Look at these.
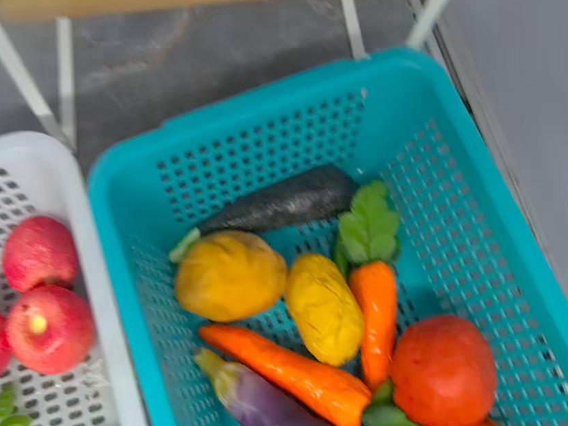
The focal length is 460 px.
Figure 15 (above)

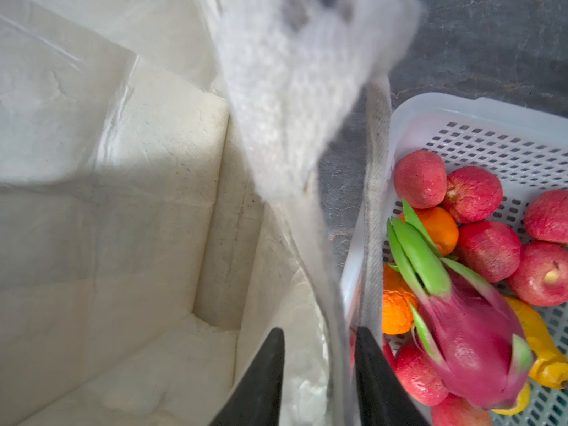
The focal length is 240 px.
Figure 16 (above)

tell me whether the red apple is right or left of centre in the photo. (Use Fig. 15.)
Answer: Left
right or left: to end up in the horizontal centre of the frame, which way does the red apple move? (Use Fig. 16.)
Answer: Left
